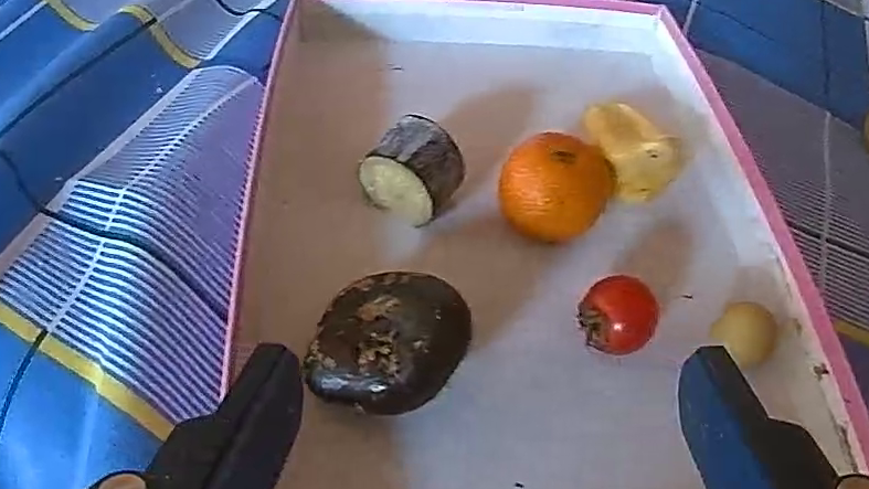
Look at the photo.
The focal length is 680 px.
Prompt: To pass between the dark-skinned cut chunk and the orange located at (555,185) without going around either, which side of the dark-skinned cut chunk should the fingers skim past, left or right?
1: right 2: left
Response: 1: right

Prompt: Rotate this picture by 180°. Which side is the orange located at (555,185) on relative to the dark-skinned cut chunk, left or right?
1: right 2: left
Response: 2: left

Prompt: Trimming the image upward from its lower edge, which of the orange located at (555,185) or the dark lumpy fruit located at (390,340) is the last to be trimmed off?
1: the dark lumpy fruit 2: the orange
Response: 2: the orange

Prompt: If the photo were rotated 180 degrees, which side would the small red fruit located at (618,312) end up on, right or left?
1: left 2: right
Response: 1: left

